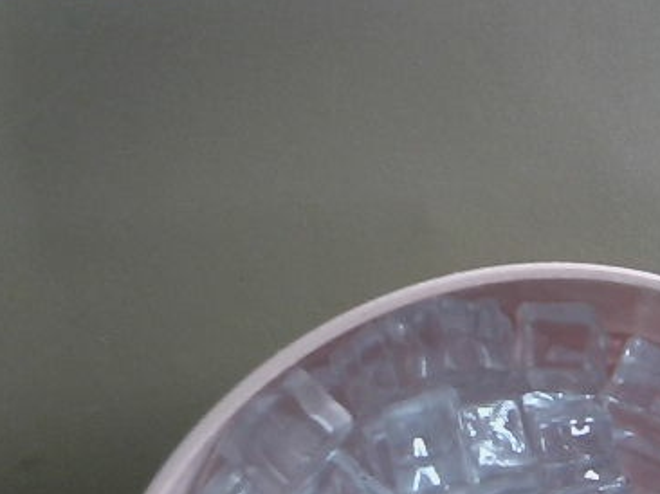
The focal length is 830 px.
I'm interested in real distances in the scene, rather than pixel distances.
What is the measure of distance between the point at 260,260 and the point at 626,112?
134mm

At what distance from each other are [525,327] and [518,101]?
0.09 m

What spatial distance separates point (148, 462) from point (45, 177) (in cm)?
9.8

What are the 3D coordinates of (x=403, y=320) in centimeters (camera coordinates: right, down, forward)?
(1.9, 1.8, 21.3)

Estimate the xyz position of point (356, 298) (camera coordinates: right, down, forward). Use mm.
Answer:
(9, 17, 280)

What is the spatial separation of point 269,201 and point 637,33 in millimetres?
138

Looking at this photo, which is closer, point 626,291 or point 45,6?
point 626,291

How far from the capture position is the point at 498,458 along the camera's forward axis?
0.746ft

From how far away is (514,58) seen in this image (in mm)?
275

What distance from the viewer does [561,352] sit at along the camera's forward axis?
0.745 ft

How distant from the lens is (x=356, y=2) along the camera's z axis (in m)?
0.27

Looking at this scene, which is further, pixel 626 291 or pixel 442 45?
pixel 442 45

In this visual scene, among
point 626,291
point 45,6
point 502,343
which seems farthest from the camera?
point 45,6

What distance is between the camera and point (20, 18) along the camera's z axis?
0.891ft

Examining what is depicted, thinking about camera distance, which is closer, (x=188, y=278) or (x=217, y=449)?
(x=217, y=449)

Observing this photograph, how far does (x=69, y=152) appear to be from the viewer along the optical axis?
275 millimetres

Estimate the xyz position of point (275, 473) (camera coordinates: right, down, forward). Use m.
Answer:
(-0.014, 0.058, 0.222)

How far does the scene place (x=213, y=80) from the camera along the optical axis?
27.4 cm

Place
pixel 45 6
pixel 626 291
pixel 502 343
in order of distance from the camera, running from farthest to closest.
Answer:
pixel 45 6
pixel 502 343
pixel 626 291

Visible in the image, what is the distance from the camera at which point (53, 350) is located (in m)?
0.28

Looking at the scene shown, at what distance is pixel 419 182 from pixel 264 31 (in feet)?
0.24

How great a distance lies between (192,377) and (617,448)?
0.14 m

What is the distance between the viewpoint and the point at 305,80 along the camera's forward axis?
0.27 meters
